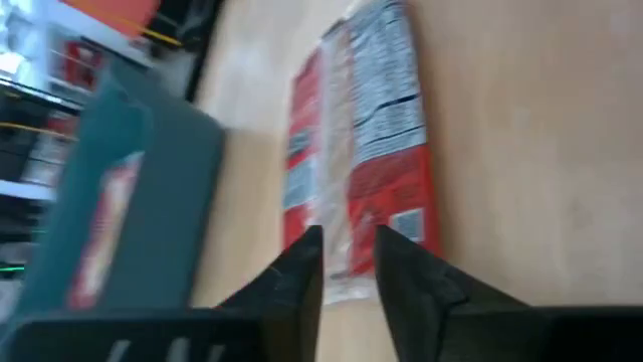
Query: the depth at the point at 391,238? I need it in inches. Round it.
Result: I'd say 4 in.
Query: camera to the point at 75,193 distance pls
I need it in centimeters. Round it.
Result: That's 38 cm.
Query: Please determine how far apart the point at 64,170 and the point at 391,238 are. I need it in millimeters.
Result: 434 mm or so.
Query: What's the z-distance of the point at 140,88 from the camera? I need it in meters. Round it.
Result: Estimated at 0.29 m.
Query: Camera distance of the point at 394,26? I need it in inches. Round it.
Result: Depth: 7 in.
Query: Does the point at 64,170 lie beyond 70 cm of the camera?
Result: No.
